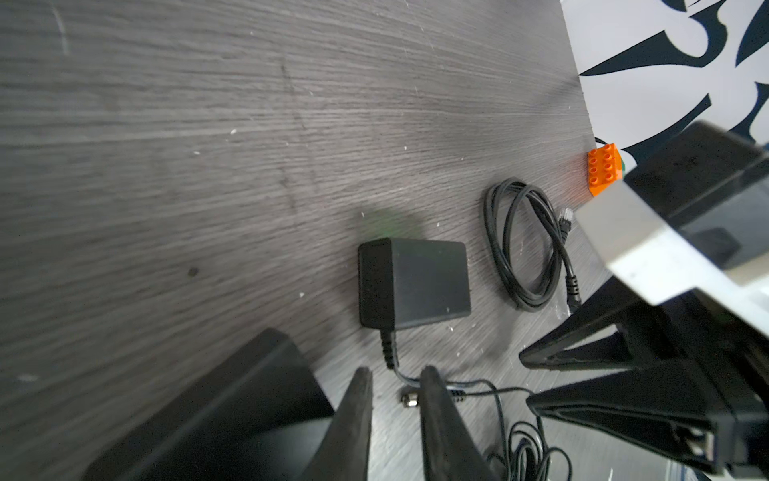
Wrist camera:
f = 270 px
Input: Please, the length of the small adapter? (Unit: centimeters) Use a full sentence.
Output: Physically, the small adapter is about 5.2cm in length.
